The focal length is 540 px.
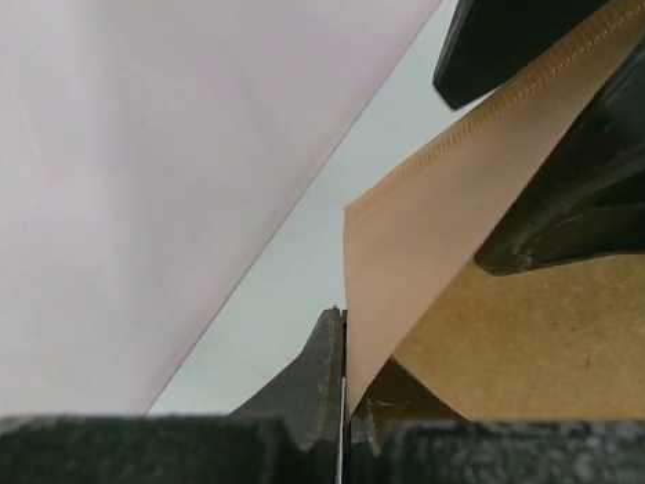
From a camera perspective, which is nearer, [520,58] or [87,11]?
[520,58]

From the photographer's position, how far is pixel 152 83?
539mm

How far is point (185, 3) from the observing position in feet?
1.748

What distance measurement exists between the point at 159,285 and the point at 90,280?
0.080 meters

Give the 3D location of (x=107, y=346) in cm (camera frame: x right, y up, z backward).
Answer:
(-23.8, -11.6, -60.7)

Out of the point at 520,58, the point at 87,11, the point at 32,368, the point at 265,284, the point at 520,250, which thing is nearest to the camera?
the point at 520,250

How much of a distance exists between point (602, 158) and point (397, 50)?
0.708m

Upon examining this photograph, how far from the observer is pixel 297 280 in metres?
0.650

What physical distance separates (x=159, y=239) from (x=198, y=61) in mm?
193

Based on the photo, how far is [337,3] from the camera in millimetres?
651

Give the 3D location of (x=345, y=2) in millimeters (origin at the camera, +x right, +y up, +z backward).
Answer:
(29, 290, -660)

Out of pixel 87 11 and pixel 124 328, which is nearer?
pixel 87 11

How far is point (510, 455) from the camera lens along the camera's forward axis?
0.032 meters

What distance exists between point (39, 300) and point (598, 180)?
559 mm

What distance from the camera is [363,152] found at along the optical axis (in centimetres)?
69.4

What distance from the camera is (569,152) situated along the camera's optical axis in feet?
0.296

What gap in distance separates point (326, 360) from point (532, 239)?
0.049 metres

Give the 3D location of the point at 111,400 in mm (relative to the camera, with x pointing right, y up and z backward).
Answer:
(-247, -185, -638)

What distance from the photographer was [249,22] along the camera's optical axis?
584 mm

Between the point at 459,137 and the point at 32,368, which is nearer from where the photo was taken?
the point at 459,137

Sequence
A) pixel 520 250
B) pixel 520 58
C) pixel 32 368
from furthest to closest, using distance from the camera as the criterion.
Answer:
pixel 32 368, pixel 520 58, pixel 520 250

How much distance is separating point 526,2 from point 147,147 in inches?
19.28

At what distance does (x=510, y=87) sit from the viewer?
5.41 inches
